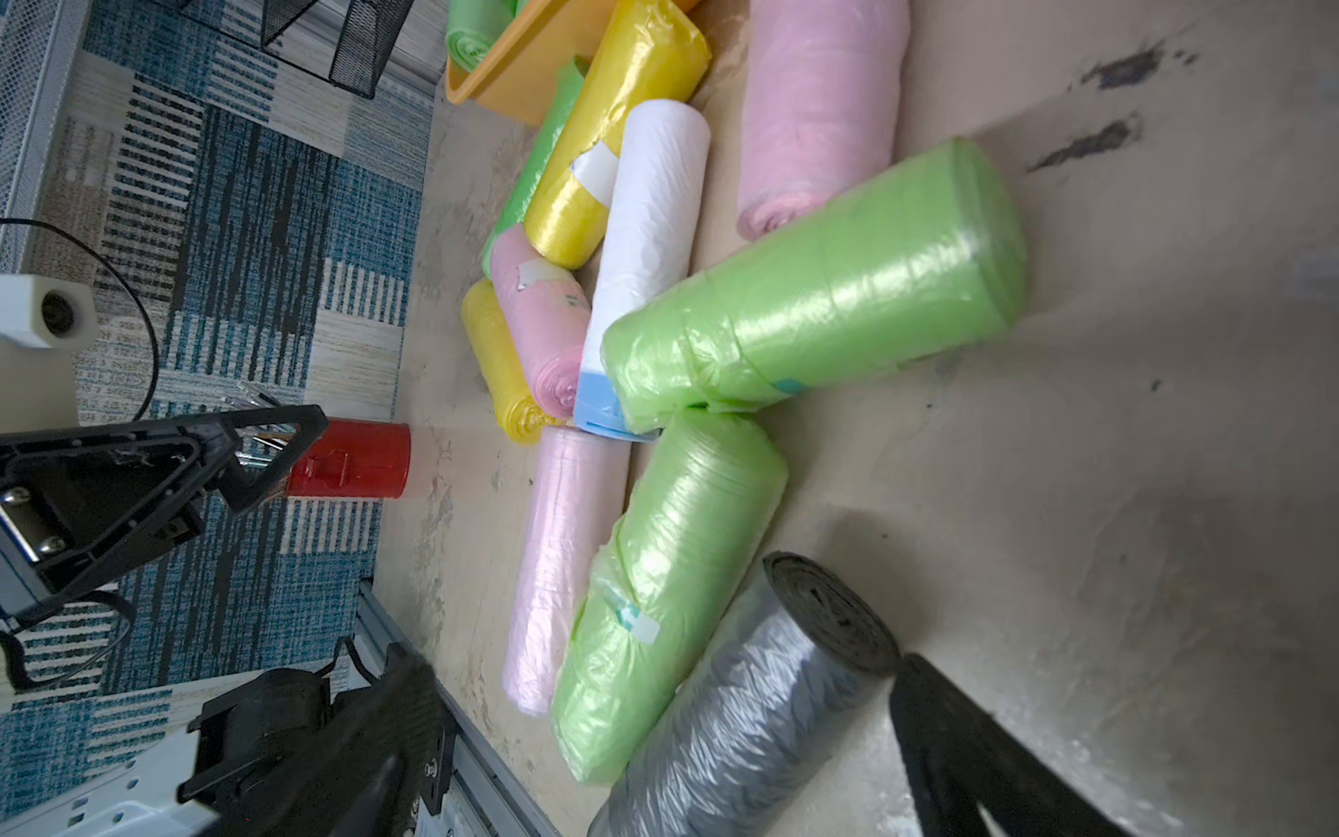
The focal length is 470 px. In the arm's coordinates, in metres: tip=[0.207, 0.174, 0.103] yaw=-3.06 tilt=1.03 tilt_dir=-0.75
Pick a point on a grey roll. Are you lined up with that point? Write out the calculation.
Grey roll: at (797, 660)
Going straight down, the gripper lands at: (817, 641)
Error right in the image: about -0.004 m
Error up in the image: about -0.005 m
Image right, in the arm's axes = (cos(yaw), sin(yaw)) = (cos(-3.06), sin(-3.06)) = (-0.997, -0.082)
Image up, in the arm's axes = (-sin(yaw), cos(yaw)) = (0.082, -0.997)
Move = error right * image right + error up * image up = -0.004 * (-0.997, -0.082) + (-0.005) * (0.082, -0.997) = (0.004, 0.005) m
Goal = tip + move = (0.207, 0.174) + (0.004, 0.005) = (0.211, 0.179) m
Length of the move = sqrt(0.004^2 + 0.005^2) = 0.006 m
Lined up (within 0.02 m)? 0.006 < 0.02, so yes
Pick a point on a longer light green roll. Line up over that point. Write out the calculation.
Longer light green roll: at (890, 280)
Going straight down, the gripper lands at: (817, 641)
Error right in the image: about 0.033 m
Error up in the image: about 0.088 m
Image right, in the arm's axes = (cos(yaw), sin(yaw)) = (cos(-3.06), sin(-3.06)) = (-0.997, -0.082)
Image up, in the arm's axes = (-sin(yaw), cos(yaw)) = (0.082, -0.997)
Move = error right * image right + error up * image up = 0.033 * (-0.997, -0.082) + 0.088 * (0.082, -0.997) = (-0.026, -0.090) m
Goal = tip + move = (0.207, 0.174) + (-0.026, -0.090) = (0.181, 0.084) m
Length of the move = sqrt((-0.026)^2 + (-0.090)^2) = 0.094 m
Already lined up (within 0.02 m)? 0.094 >= 0.02, so no
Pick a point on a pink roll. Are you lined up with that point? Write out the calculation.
Pink roll: at (825, 50)
Going straight down, the gripper lands at: (817, 641)
Error right in the image: about 0.022 m
Error up in the image: about 0.165 m
Image right, in the arm's axes = (cos(yaw), sin(yaw)) = (cos(-3.06), sin(-3.06)) = (-0.997, -0.082)
Image up, in the arm's axes = (-sin(yaw), cos(yaw)) = (0.082, -0.997)
Move = error right * image right + error up * image up = 0.022 * (-0.997, -0.082) + 0.165 * (0.082, -0.997) = (-0.008, -0.166) m
Goal = tip + move = (0.207, 0.174) + (-0.008, -0.166) = (0.199, 0.008) m
Length of the move = sqrt((-0.008)^2 + (-0.166)^2) = 0.166 m
Lined up (within 0.02 m)? 0.166 >= 0.02, so no
